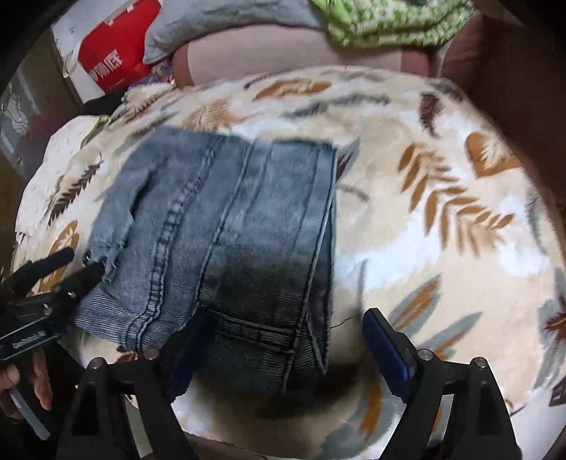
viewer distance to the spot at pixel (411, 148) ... 17 cm
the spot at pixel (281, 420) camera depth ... 10 cm
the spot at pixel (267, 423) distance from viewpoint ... 10 cm
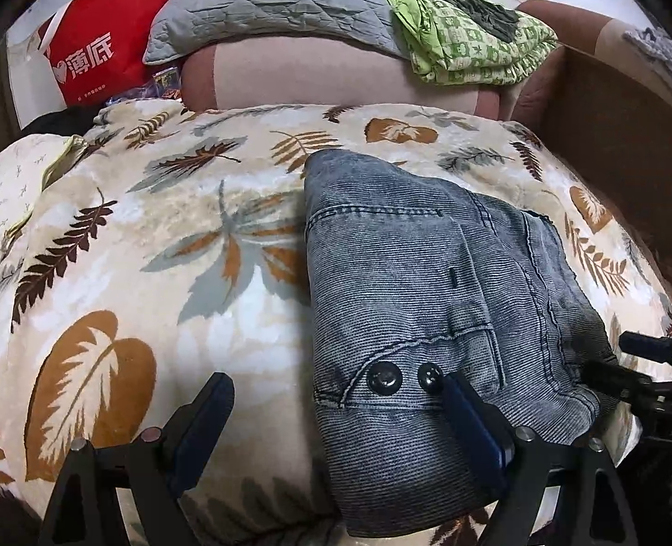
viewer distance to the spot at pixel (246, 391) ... 14 cm
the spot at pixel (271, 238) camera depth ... 22 cm
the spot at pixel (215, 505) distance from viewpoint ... 9 cm
